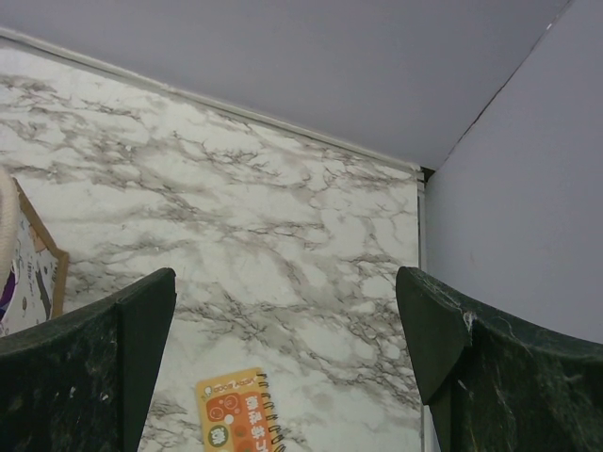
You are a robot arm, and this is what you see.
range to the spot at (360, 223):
63.7 cm
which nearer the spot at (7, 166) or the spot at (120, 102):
the spot at (7, 166)
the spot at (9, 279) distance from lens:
30.3 cm
